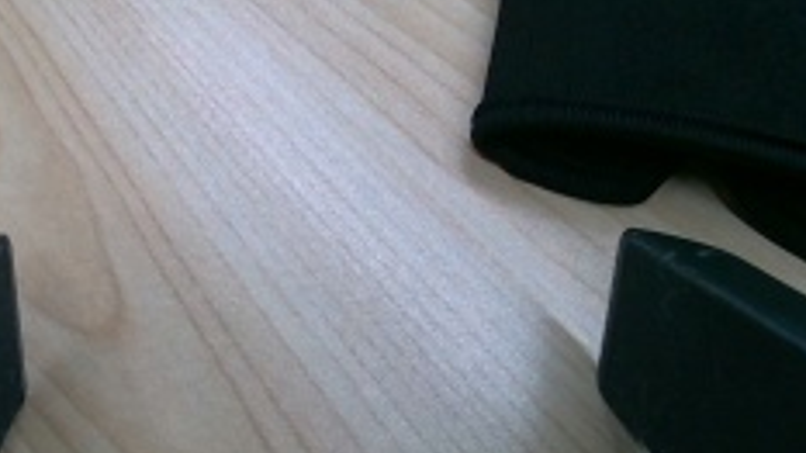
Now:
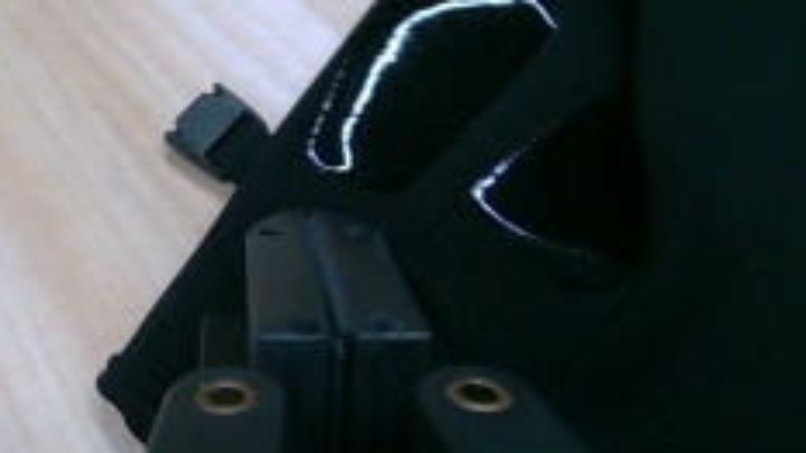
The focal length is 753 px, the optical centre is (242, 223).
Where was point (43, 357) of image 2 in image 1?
[143, 122]
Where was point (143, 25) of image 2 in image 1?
out of view
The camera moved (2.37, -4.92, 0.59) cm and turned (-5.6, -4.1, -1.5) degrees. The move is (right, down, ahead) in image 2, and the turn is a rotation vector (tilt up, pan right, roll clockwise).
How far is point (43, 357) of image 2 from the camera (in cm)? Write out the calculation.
Same point in image 1: (143, 122)
Lens distortion: small
Corrected for the turn = (143, 122) rotated by (5.6, 4.1, 1.5) degrees = (200, 45)
Parallax in y = 45 - 357 = -312 px
Pixels from centre = 45 - 223 = -178 px
Depth = (focal length * move down - pixels from centre * move ahead) / parallax = (753 * (-4.92) - (-178) * 0.59) / (-312) = (-3704.76 - (-105.02)) / (-312) = -3599.74 / (-312) = 11.5 cm
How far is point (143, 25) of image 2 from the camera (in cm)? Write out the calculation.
Same point in image 1: out of view, so can't triangulate
Depth ~ 13.9 cm
